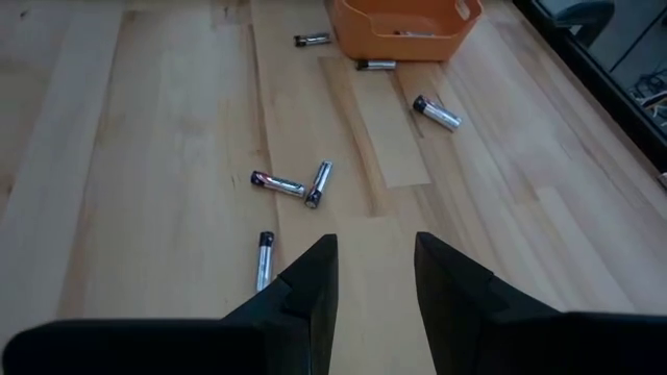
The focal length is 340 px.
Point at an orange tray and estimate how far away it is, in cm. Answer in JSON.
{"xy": [369, 21], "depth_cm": 33.4}
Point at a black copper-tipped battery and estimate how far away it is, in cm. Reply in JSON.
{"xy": [314, 197], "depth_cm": 26.4}
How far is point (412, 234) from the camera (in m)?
0.267
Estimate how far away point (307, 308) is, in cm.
6.2
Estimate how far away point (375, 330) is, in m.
0.223
